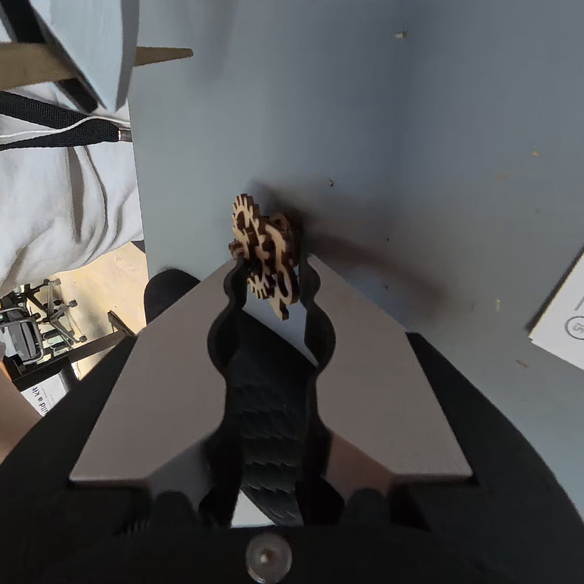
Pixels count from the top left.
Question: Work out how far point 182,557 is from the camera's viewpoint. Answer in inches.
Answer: Roughly 1.9 inches.

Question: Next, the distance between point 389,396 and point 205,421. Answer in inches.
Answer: Roughly 1.5 inches.

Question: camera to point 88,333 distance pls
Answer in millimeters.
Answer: Roughly 3415 millimeters.

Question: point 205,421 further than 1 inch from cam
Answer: Yes.

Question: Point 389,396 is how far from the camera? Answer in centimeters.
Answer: Roughly 7.9 centimeters.

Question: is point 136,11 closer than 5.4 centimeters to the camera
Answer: No.

